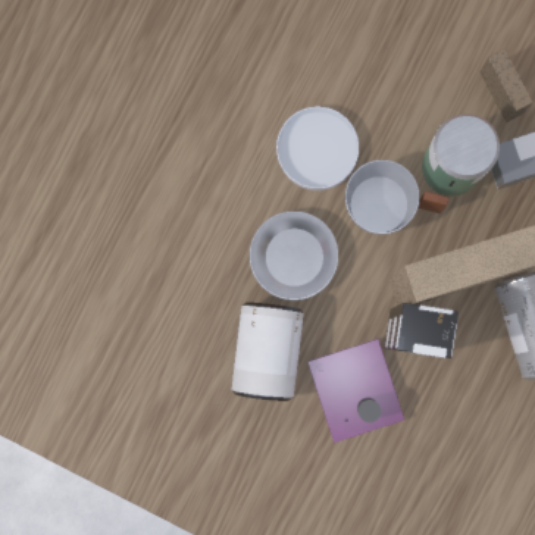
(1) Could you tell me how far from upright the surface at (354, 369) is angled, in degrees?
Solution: 90
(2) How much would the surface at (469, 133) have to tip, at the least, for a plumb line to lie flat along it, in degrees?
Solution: 90
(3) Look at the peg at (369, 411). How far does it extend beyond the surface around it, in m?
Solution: 0.04
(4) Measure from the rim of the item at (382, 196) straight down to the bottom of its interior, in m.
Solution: 0.05
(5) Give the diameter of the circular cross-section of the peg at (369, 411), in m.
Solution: 0.03
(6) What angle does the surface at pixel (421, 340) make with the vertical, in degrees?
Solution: 90
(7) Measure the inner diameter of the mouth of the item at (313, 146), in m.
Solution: 0.10
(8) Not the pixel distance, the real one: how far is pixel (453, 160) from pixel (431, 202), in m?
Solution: 0.07
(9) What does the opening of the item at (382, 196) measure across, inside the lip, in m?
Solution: 0.08
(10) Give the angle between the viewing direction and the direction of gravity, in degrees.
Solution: 7
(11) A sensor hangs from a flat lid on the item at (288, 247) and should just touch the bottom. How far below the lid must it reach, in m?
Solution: 0.02
